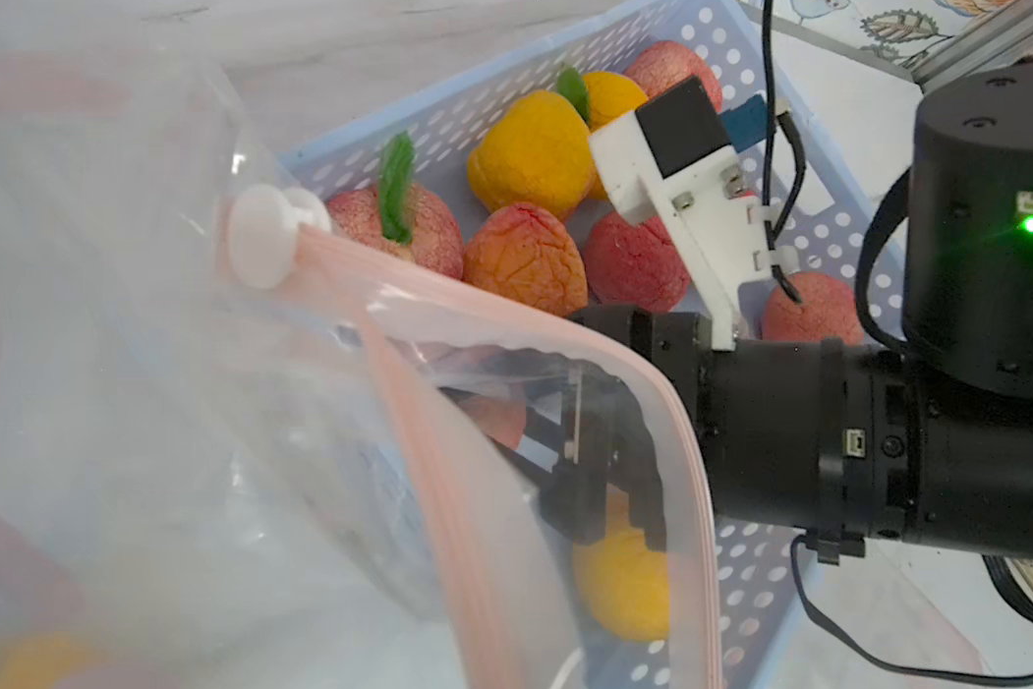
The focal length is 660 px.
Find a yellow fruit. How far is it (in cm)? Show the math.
Position in the image: (529, 162)
Edge pixels: (494, 126), (580, 200)
Size in pixels = √((580 − 494)² + (200 − 126)²) = 113 px
Real size ≈ 5.2 cm
Depth = focal length × real size / size in pixels = 660 × 5.2 / 113 = 30.4 cm
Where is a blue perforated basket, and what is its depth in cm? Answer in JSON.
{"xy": [686, 11], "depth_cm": 40.2}
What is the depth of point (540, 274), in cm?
27.8
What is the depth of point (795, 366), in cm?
19.3
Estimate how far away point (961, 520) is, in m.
0.165
